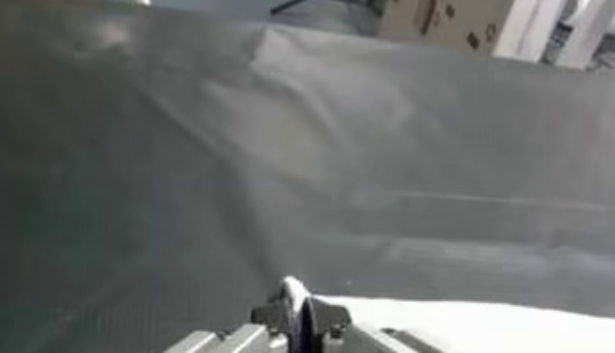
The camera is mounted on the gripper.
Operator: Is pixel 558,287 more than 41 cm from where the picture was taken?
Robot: No
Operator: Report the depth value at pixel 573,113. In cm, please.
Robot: 39.9 cm
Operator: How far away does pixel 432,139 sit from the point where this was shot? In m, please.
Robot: 0.340 m
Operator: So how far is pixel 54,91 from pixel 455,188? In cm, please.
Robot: 21.6 cm
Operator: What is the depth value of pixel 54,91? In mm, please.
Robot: 300 mm
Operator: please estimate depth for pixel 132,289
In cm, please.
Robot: 22.0 cm
